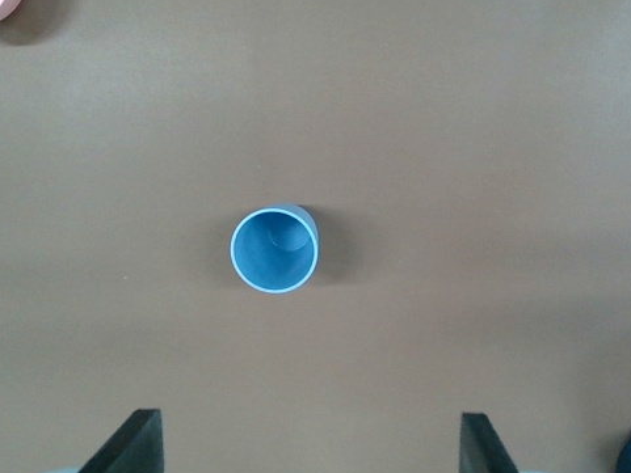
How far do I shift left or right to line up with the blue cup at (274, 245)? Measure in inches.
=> left 2.6in
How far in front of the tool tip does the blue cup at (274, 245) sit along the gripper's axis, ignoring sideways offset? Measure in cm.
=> 38.5cm
